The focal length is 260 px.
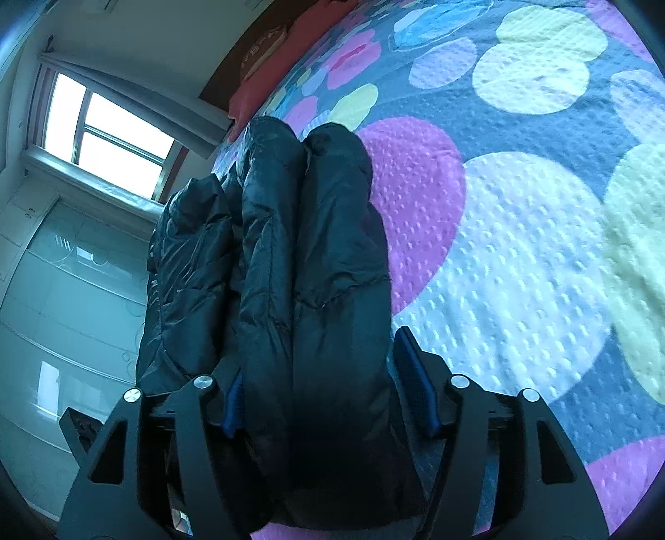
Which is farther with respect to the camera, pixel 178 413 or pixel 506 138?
pixel 506 138

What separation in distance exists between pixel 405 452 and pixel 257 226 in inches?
4.43

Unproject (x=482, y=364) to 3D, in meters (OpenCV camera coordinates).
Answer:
(0.059, 0.038, 0.085)

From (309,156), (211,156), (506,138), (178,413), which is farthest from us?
(211,156)

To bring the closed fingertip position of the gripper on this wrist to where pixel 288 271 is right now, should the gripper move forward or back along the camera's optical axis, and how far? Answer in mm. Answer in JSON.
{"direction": "back", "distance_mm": 28}

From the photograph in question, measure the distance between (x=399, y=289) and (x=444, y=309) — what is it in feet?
0.097

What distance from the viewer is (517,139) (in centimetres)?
9.3

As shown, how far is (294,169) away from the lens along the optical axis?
13.3 cm

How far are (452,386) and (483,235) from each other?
6.9 cm

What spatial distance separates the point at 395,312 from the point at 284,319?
0.201 feet

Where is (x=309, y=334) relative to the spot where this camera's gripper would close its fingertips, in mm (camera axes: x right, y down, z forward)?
(-10, -13, -41)

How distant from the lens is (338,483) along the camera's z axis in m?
0.065

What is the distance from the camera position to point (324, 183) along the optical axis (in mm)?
124

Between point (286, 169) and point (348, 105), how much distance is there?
0.181 m

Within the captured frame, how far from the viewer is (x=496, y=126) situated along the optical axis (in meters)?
0.105

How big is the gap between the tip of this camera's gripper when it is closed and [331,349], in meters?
0.047

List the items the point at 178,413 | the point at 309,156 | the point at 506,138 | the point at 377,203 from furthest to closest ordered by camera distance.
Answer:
the point at 377,203, the point at 309,156, the point at 506,138, the point at 178,413

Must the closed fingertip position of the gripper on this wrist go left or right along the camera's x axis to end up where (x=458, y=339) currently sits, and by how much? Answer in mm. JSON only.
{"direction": "right", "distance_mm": 52}

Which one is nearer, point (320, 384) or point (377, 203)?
point (320, 384)

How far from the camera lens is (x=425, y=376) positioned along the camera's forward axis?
2.95 inches

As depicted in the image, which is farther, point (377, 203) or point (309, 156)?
point (377, 203)

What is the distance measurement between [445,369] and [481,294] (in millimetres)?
38

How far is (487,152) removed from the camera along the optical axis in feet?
0.355

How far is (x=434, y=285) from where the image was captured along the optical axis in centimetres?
11.5

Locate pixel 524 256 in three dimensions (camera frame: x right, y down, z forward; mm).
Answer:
(78, -5, 84)

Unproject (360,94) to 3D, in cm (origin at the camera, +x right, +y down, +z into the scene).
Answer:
(3.0, -19.8, 24.0)

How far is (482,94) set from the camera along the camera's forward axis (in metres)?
0.115
